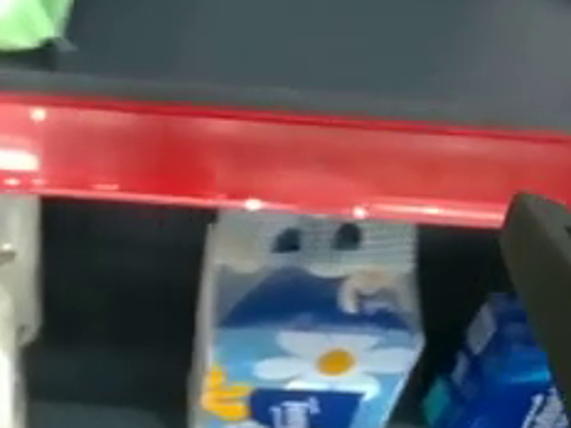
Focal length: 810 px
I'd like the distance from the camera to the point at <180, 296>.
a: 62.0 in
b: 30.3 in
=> b
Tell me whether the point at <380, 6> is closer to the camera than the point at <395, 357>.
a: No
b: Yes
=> b
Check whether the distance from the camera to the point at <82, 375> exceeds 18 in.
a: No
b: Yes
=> b
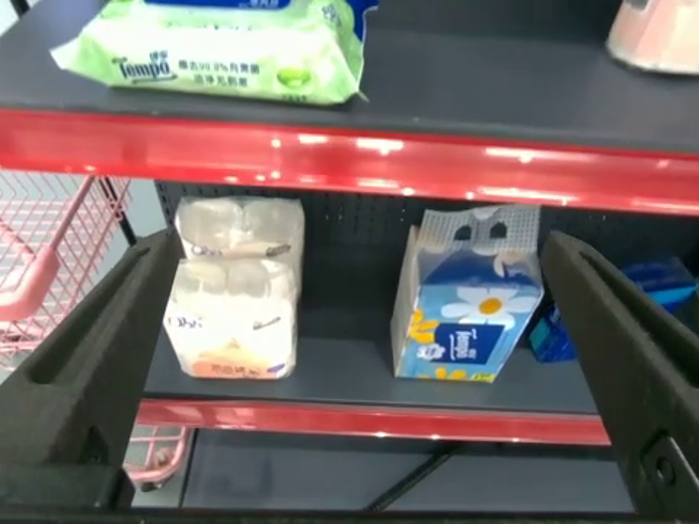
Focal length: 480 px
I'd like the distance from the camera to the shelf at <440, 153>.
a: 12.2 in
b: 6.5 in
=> a
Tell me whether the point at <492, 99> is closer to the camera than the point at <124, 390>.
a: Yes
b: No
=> b
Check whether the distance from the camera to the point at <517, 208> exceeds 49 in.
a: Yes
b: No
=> b
